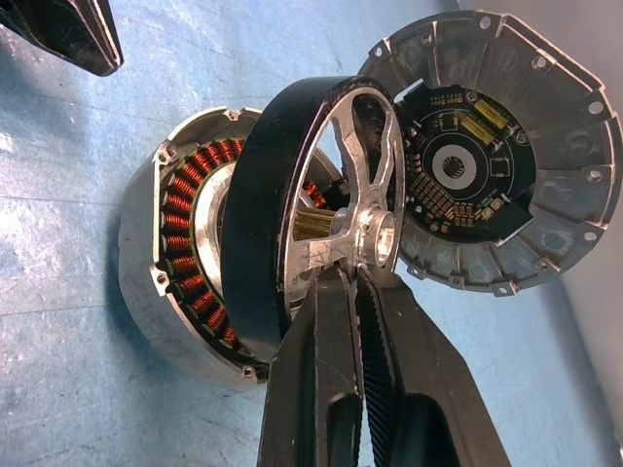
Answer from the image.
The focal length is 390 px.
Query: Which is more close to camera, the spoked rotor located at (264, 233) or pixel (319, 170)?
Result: The spoked rotor located at (264, 233), it seems.
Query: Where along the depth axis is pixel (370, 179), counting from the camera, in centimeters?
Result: 11.6 centimeters or so.
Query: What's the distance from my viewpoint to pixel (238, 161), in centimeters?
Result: Estimated at 8.8 centimeters.
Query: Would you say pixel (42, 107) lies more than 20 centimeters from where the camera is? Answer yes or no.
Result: no
